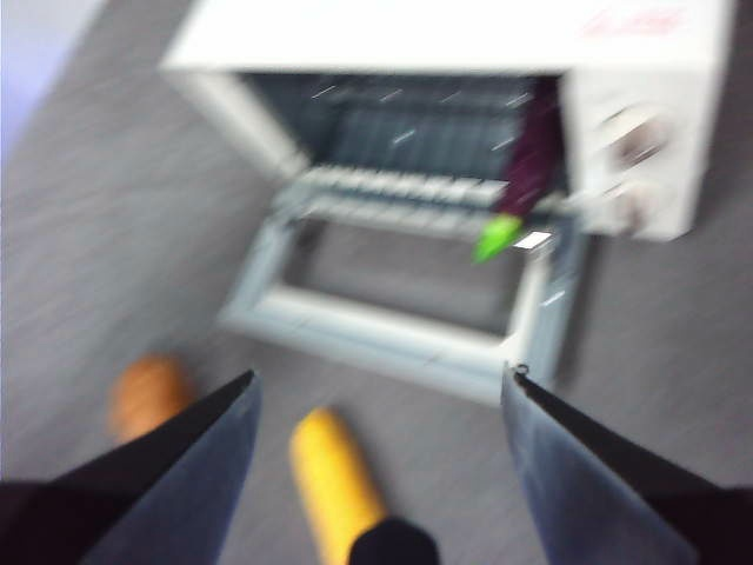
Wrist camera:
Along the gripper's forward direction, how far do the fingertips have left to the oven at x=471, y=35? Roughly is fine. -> 22 centimetres.
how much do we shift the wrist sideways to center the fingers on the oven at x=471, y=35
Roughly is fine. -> 5 centimetres to the right.
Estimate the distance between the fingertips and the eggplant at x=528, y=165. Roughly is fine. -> 27 centimetres.
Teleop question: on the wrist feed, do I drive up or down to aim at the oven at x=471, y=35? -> Up.
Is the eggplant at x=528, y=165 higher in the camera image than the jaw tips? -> Yes.
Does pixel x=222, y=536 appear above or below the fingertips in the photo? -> Below.
